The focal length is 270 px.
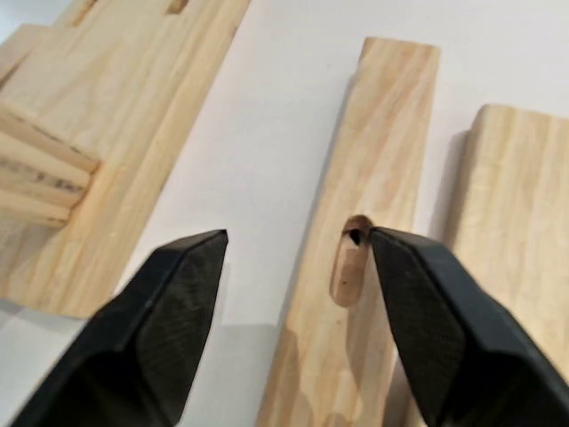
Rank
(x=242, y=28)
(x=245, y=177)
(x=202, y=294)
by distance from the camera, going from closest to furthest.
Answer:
(x=202, y=294) → (x=245, y=177) → (x=242, y=28)

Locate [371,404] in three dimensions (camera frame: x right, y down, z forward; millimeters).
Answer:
(26, 56, 86)

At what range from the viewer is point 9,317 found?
0.133 meters

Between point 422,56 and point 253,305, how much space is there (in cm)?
13.7

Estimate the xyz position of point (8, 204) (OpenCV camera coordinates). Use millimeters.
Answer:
(-109, -9, 103)

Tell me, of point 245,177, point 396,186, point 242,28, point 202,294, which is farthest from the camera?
point 242,28

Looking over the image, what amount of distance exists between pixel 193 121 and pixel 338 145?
0.298ft

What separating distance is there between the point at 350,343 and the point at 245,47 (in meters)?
0.186

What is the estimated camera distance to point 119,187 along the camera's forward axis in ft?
0.425

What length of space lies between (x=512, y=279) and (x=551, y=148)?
0.059 metres

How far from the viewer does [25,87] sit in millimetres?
170

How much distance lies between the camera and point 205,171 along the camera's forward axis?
14.7 cm

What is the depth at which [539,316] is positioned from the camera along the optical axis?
0.089 meters

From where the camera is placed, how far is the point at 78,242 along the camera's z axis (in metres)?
0.122

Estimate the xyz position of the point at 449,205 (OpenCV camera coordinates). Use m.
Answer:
(0.070, -0.009, 0.118)

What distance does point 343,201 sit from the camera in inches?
4.32

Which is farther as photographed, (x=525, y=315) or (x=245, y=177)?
(x=245, y=177)

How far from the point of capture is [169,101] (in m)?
0.144

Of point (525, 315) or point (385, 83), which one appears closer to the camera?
point (525, 315)

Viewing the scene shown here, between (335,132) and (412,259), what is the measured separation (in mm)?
93

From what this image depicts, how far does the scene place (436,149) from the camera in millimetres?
127

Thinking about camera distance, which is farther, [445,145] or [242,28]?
[242,28]

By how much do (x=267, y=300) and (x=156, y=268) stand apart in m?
0.060
